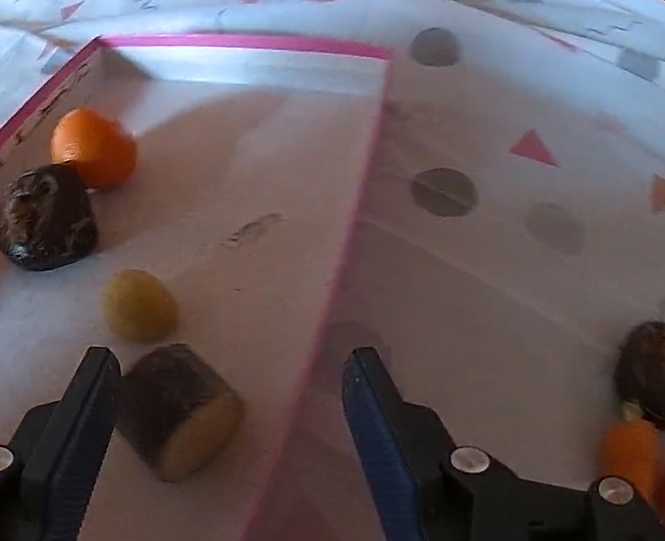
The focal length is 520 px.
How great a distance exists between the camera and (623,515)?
0.225 feet

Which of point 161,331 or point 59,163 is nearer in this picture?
point 161,331

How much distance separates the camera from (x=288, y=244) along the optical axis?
20.8 cm

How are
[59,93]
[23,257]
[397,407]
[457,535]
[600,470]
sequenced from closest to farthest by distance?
[457,535] → [397,407] → [600,470] → [23,257] → [59,93]

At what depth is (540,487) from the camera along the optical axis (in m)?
0.082

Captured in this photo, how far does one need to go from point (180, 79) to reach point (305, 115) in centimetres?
8.6

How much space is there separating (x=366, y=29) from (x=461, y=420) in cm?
23.7

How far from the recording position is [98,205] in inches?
8.75

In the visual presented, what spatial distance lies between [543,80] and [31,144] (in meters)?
0.292

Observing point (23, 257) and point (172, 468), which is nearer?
point (172, 468)

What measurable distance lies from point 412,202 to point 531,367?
3.42 inches

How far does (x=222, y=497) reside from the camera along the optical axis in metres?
0.148

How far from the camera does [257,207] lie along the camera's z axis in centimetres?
22.1

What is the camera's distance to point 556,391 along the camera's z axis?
6.90 inches

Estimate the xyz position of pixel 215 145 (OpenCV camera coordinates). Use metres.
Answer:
(-0.057, -0.061, 0.246)

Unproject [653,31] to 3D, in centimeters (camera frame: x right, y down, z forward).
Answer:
(25.4, -16.6, 31.2)

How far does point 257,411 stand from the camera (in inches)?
6.55

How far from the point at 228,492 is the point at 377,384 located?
7.5 centimetres

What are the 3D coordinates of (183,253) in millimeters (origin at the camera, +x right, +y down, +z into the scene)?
(-60, -6, 206)

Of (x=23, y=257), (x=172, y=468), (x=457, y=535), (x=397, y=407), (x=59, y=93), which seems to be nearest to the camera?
(x=457, y=535)

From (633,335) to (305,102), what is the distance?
194 mm

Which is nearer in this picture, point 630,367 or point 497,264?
point 630,367

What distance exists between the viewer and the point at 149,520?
0.467 ft
